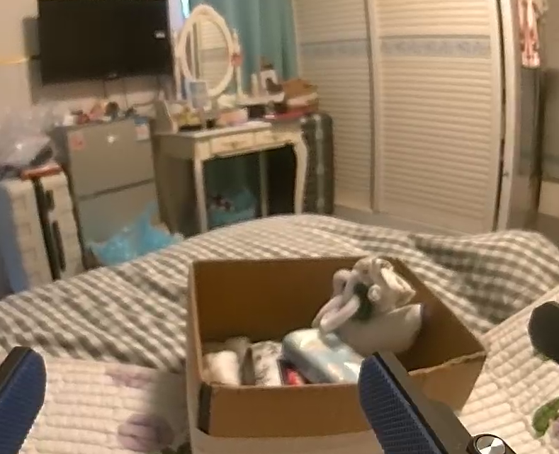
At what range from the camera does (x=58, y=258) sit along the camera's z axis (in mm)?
1603

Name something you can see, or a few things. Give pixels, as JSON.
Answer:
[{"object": "cardboard box", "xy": [333, 383]}]

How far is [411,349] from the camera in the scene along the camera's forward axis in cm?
39.7

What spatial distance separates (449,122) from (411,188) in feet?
1.525

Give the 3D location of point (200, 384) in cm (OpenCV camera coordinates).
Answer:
(-4.4, 9.3, 24.2)

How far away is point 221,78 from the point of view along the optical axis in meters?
2.409

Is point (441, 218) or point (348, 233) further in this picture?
point (441, 218)

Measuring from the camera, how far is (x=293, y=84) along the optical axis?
245.6 centimetres

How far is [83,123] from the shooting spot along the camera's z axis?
5.492 ft

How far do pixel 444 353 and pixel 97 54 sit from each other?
2.053 metres

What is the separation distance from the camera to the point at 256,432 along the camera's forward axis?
0.253 m

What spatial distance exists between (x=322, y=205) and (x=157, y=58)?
4.271 feet

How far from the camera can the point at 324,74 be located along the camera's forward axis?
2720mm

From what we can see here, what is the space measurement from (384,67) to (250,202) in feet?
3.690

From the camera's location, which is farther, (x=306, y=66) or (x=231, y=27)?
(x=306, y=66)

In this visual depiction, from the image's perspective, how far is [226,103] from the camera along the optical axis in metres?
2.327

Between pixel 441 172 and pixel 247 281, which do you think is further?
pixel 441 172

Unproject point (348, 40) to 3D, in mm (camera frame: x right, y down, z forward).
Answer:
(461, -1145, 2519)
